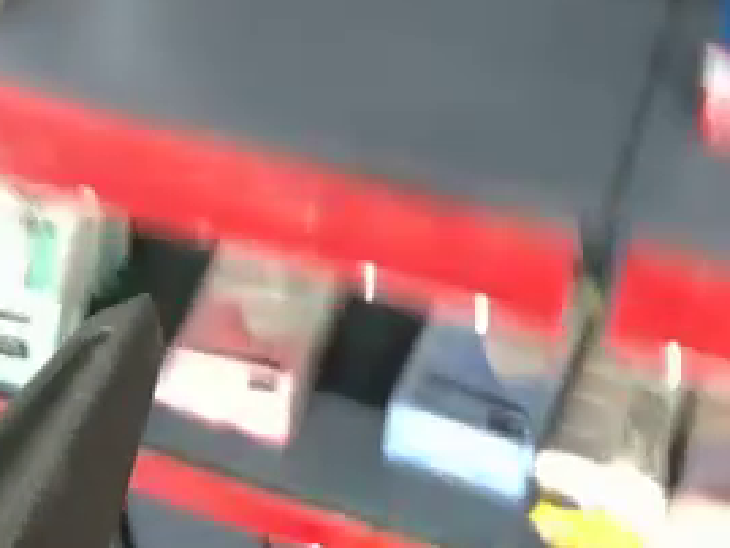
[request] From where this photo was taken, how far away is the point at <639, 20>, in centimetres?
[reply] about 38.0 centimetres
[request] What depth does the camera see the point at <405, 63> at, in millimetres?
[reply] about 368 millimetres
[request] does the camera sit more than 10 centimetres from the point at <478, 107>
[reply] yes
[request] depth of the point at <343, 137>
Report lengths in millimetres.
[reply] about 345 millimetres
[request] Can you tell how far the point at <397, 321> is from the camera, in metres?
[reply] about 0.771 metres
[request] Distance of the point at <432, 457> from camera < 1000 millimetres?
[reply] yes
